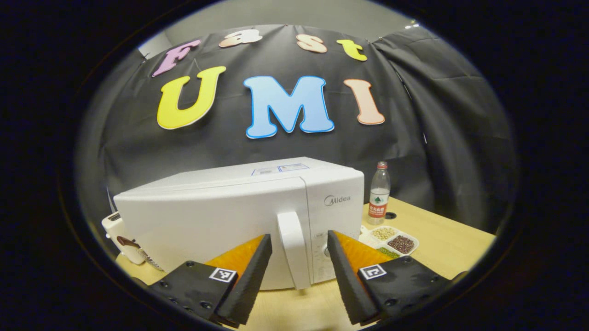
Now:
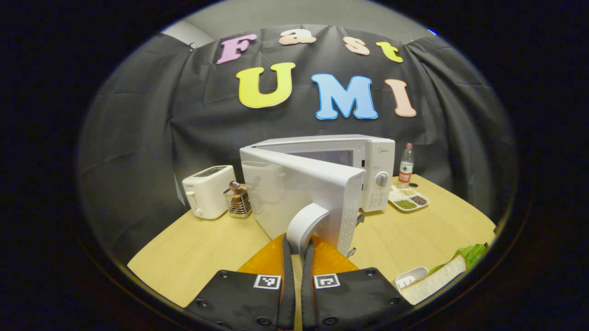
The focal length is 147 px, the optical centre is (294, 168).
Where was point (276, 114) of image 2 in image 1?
[197, 136]
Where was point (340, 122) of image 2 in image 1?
[281, 141]
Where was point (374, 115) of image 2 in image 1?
[329, 126]
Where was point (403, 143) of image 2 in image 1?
[371, 162]
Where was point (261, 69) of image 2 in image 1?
[187, 78]
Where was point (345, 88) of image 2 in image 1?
[289, 93]
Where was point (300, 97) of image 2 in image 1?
[229, 109]
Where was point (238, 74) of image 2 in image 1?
[163, 87]
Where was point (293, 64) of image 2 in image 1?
[224, 68]
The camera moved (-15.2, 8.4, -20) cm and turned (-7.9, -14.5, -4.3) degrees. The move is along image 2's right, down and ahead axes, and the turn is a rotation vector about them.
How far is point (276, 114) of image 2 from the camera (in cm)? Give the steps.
In image 1: (197, 136)
Lens distortion: too large to triangulate
Estimated depth ~ 70.7 cm
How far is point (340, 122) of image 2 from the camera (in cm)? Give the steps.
In image 1: (281, 141)
Lens distortion: too large to triangulate
Estimated depth ~ 72.3 cm
